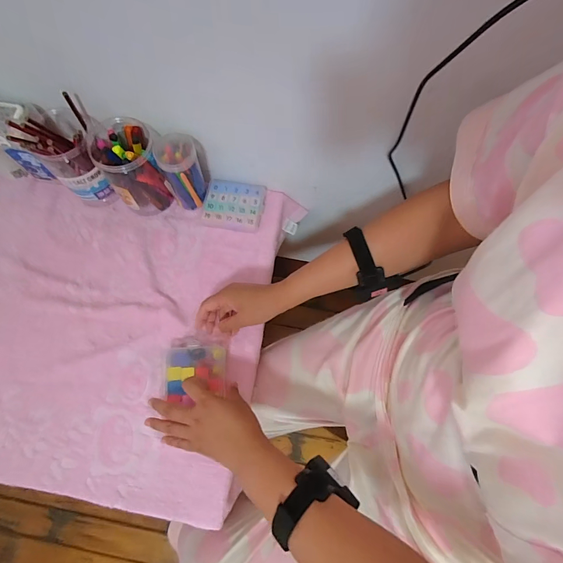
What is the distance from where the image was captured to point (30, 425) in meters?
0.533

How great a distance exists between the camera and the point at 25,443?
523mm

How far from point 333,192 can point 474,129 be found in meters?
0.320

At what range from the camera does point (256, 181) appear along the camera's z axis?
0.645m

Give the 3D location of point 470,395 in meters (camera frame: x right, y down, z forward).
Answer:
(0.144, 0.086, 0.255)

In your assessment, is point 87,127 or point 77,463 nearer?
point 77,463

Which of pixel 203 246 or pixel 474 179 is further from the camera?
pixel 203 246

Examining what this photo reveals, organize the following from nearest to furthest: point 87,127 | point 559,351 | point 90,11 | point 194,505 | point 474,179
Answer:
point 559,351, point 474,179, point 90,11, point 194,505, point 87,127

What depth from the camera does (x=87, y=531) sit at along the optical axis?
93.6 centimetres

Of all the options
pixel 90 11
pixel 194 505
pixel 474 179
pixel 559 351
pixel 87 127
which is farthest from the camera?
pixel 87 127

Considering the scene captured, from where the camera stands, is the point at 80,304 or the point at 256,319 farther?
the point at 80,304

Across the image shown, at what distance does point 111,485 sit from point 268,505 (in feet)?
0.972

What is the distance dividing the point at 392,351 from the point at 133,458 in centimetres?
42.1

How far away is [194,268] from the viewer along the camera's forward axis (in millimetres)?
616

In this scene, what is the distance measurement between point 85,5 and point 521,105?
48.0 centimetres

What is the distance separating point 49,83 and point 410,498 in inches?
30.60

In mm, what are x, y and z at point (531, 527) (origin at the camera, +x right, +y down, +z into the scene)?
(152, 150, 205)

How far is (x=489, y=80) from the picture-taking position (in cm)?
39.0

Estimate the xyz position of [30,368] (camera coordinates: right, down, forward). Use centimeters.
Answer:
(-41.8, 14.4, 55.9)

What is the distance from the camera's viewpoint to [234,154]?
1.949 ft

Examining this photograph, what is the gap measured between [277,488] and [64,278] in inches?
20.41

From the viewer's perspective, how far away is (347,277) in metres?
0.462

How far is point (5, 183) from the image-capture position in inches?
27.21
